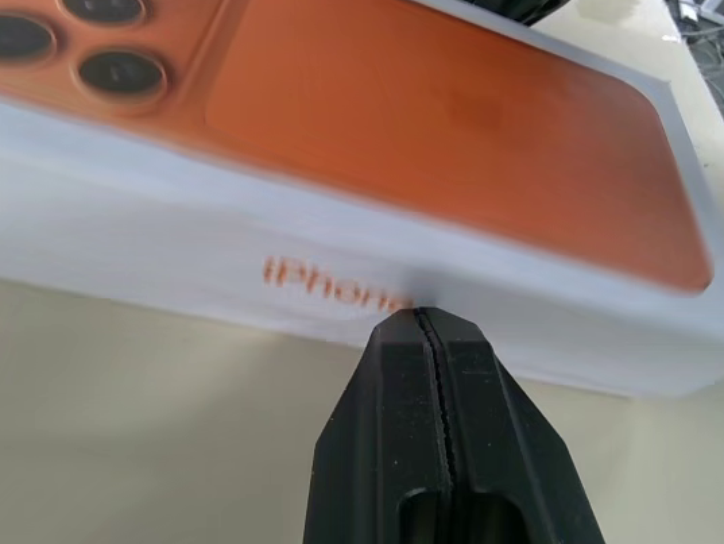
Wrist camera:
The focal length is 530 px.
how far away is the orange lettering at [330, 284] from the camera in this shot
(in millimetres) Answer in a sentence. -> The distance between the lens and the orange lettering at [330, 284] is 96 mm.
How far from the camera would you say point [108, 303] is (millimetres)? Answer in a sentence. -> Looking through the camera, point [108, 303] is about 113 mm away.
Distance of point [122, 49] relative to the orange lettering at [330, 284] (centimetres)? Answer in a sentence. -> The distance separating the orange lettering at [330, 284] and point [122, 49] is roughly 5.6 cm.
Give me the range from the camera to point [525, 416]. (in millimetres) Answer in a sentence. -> The range from the camera to point [525, 416] is 65 mm.
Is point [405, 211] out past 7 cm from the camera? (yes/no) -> Yes.
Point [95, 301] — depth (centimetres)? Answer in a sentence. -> Along the camera's viewing axis, point [95, 301] is 11.3 cm out.
